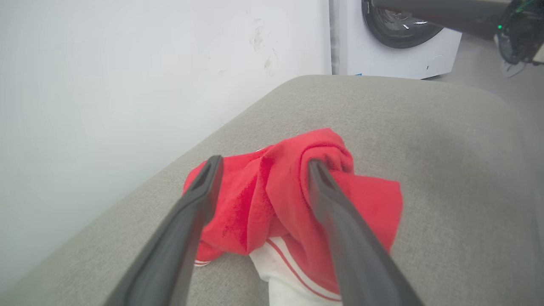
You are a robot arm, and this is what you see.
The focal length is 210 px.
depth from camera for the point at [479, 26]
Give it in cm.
Roughly 16.4 centimetres from the viewpoint.

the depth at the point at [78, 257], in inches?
10.1 inches or so.

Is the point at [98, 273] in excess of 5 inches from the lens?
yes

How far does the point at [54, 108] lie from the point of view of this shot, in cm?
Its depth is about 36.1 centimetres.

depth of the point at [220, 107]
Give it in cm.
Estimated at 61.8 centimetres.

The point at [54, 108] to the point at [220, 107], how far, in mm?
360 millimetres

